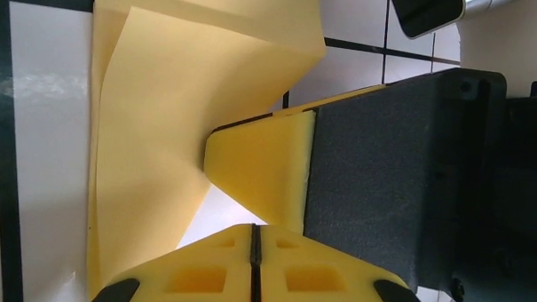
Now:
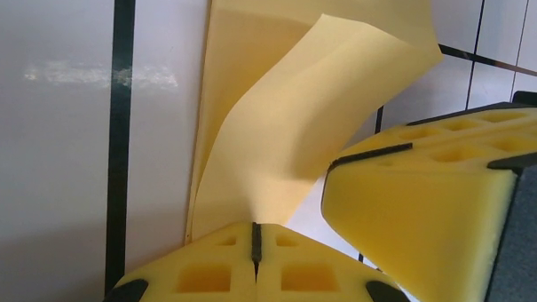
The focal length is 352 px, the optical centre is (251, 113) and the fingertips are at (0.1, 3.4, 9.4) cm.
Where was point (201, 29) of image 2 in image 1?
[85, 41]
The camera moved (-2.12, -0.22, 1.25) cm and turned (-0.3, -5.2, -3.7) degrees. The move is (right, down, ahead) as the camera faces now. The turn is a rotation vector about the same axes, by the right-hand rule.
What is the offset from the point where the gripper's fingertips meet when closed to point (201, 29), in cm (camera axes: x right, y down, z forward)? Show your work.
In image 1: (85, 41)
Lens distortion: small
Corrected for the turn = (85, 41) rotated by (0.3, 5.2, 3.7) degrees = (127, 33)
Disparity in x = 127 - 201 = -74 px
Pixels from centre = 127 - 251 = -124 px
Depth = (focal length * move right - pixels from centre * move ahead) / disparity = (352 * (-2.12) - (-124) * 1.25) / (-74) = (-746.24 - (-155)) / (-74) = -591.24 / (-74) = 8.0 cm
Right of the camera = (x - centre x) * depth / focal length = (201 - 251) * 8.0 / 352 = -1.1 cm
Down from the camera = (y - centre y) * depth / focal length = (29 - 113) * 8.0 / 352 = -1.9 cm
Offset = (right, down, depth) - fingertips = (-1.1, -1.9, 8.0) - (0.1, 3.4, 9.4) = (-1.2, -5.3, -1.4) cm
Would closing now pinch that exact spot? no
